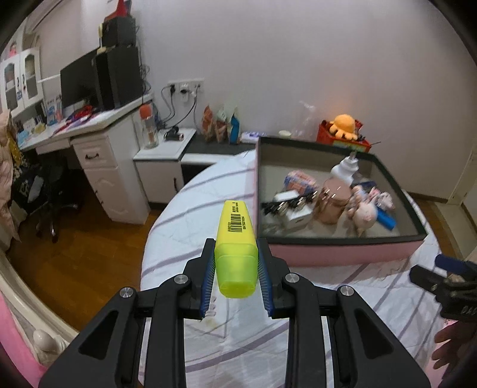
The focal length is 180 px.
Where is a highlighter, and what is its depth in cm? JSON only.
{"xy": [236, 238], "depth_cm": 10.9}
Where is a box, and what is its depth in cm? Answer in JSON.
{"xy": [328, 250], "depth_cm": 17.5}
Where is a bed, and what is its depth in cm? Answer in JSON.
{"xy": [190, 209], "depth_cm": 27.2}
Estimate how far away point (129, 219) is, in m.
1.107
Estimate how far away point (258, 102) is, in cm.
104.9
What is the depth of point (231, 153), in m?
1.029
